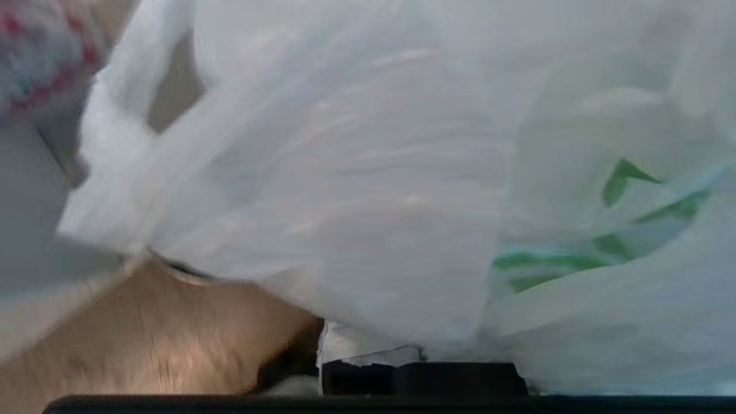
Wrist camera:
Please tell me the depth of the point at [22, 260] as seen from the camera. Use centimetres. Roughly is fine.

65 cm

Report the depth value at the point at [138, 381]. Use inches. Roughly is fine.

33 in

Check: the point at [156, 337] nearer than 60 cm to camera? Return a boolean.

false

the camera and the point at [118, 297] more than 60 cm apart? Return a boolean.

true

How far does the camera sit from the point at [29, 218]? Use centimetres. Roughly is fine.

70 cm

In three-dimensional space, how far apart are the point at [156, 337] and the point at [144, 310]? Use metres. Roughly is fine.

0.07 m

